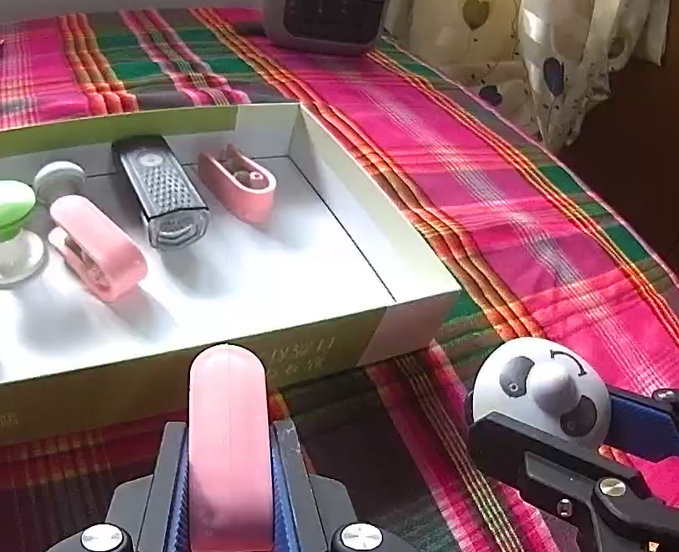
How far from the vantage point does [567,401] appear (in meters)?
0.14

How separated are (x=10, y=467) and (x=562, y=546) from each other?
0.649ft

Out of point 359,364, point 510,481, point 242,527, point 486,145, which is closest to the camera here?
point 242,527

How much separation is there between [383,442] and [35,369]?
12.7 cm

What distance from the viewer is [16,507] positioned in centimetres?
12.2

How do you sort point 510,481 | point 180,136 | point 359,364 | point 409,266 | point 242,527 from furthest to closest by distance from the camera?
point 180,136 > point 409,266 > point 359,364 > point 510,481 > point 242,527

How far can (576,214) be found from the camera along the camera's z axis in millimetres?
352

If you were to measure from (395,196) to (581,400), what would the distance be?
0.18 meters

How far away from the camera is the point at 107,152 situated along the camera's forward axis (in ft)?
0.77

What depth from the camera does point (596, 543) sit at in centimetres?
9.3

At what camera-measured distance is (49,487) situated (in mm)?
130

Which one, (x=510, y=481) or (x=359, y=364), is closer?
(x=510, y=481)

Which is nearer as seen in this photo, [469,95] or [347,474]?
[347,474]

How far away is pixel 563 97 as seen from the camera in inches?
23.79

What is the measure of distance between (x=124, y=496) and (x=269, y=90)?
327 mm

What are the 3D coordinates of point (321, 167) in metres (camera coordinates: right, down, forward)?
(-0.009, -0.056, 0.267)

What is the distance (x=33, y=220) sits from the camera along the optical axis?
0.20 meters

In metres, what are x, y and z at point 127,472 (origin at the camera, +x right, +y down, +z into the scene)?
(-0.064, 0.062, 0.143)

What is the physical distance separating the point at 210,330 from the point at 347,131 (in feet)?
0.64

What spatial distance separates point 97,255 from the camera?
174 mm

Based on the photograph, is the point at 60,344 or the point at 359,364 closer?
the point at 60,344

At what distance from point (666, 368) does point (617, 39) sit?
0.83m

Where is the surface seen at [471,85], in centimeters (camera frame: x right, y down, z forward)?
(21.4, -29.0, 74.2)
